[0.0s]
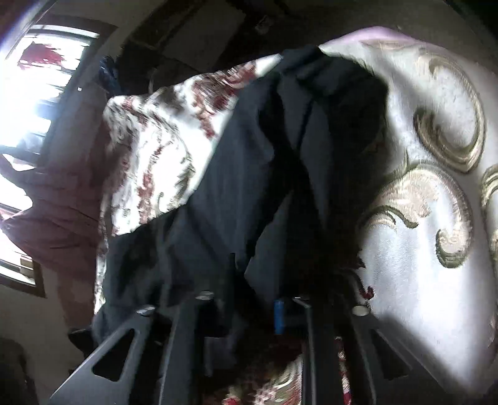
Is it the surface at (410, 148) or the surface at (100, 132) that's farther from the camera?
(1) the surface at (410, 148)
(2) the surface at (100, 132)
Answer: 2
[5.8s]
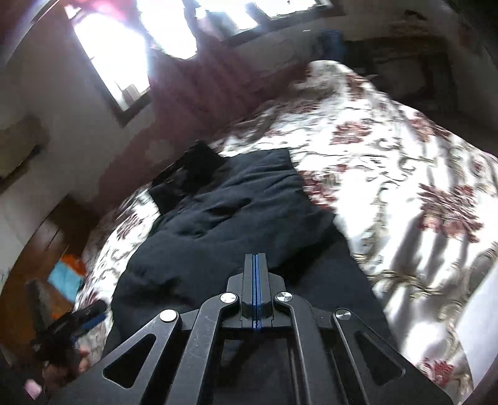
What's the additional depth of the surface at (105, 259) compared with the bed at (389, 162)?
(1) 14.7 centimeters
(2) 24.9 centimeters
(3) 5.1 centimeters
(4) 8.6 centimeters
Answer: 2
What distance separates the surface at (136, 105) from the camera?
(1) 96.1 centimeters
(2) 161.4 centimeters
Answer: 1
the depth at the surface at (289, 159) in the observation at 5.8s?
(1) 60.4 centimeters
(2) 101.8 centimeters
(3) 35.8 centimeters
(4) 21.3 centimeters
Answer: 3
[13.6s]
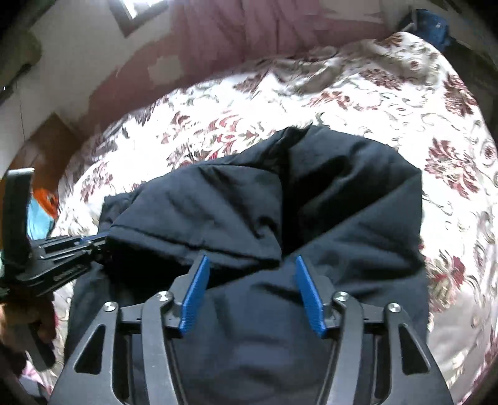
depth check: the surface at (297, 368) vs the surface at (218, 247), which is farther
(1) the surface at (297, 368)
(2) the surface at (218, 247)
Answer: 2
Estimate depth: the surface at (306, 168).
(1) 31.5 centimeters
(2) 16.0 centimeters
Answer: 2
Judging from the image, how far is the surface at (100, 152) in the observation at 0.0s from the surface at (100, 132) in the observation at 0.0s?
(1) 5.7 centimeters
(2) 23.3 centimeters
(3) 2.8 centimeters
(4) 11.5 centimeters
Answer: 4
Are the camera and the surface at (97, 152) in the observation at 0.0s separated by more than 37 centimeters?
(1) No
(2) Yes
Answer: 2
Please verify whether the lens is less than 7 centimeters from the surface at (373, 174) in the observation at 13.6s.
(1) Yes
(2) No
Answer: 2
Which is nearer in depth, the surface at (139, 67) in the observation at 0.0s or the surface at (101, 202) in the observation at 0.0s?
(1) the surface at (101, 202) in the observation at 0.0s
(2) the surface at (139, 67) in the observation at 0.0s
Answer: 2
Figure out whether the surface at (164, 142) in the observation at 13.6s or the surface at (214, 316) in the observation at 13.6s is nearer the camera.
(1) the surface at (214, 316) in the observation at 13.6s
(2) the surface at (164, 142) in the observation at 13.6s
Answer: 1
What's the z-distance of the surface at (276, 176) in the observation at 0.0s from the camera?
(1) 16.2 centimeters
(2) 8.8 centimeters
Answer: 2
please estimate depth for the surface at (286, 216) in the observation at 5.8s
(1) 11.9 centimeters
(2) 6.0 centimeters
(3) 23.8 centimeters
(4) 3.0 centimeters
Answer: 3
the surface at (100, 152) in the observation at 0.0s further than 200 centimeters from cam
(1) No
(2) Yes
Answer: 1
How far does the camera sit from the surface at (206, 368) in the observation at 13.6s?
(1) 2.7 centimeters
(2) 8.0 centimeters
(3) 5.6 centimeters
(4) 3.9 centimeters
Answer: 2
